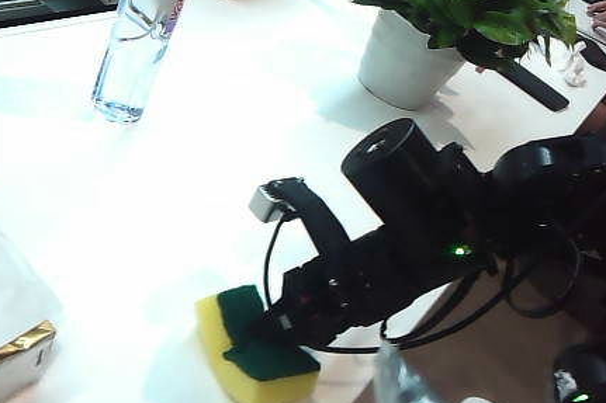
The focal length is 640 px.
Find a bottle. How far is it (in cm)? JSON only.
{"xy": [145, 20], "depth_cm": 63.2}
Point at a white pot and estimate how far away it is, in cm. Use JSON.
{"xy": [402, 65], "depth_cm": 91.6}
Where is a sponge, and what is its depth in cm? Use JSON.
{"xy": [258, 357], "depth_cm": 49.0}
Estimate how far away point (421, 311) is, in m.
0.636
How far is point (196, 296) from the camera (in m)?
0.552
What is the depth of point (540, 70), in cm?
132.4
